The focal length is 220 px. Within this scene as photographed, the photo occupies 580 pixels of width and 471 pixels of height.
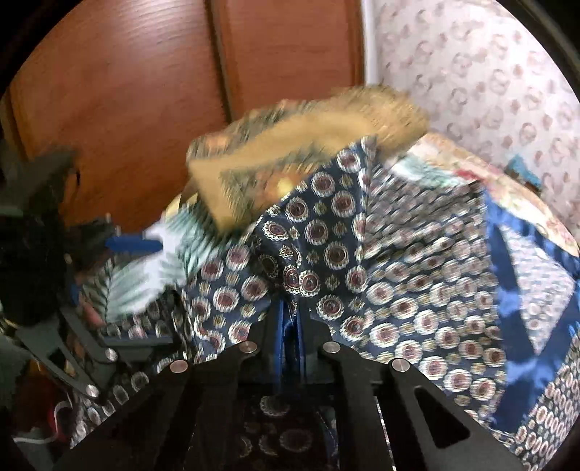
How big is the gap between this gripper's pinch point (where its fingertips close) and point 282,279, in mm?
21

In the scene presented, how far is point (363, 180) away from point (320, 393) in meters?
0.124

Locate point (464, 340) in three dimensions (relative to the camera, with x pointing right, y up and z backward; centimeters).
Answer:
(11.2, -6.1, -10.4)

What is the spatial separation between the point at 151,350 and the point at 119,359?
0.079ft

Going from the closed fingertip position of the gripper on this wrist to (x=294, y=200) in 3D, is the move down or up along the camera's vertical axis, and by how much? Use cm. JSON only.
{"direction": "up", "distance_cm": 6.4}

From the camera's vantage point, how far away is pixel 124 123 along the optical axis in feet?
1.397

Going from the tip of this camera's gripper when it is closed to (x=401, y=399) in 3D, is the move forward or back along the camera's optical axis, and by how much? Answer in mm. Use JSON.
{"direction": "back", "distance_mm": 80}

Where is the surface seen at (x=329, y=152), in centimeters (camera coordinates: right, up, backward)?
(3.5, 8.5, -19.1)

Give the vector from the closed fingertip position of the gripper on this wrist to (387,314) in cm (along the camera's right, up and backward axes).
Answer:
(6.1, -0.8, -0.2)

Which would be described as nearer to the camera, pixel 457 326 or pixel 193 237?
pixel 457 326

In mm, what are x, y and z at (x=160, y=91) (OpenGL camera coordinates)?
(-363, 432, -439)

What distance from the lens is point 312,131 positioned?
0.208 m

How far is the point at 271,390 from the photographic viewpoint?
0.214ft

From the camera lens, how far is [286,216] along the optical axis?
13.4 cm

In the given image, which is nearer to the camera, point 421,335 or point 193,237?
point 421,335

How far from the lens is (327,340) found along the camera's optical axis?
0.273 ft

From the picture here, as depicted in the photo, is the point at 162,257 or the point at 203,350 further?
the point at 162,257

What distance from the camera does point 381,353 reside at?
4.53 inches

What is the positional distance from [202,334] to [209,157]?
177 millimetres

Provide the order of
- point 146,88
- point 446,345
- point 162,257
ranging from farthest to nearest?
point 146,88
point 162,257
point 446,345

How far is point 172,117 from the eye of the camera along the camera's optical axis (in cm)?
51.4

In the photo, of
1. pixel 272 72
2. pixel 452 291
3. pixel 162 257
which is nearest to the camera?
pixel 452 291

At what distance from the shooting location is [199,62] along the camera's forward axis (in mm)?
451

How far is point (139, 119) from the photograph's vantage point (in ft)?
1.477

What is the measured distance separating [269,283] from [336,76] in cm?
100.5

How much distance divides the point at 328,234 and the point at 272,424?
0.369 feet

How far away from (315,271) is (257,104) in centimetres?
73.1
